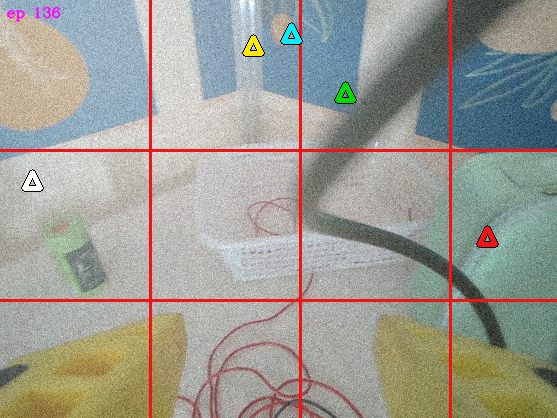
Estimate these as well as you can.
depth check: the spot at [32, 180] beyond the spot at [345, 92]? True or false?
false
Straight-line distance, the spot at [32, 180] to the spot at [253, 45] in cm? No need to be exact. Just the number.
50
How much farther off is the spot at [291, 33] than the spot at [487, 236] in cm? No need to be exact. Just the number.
41
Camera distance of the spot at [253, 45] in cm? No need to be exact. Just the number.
74
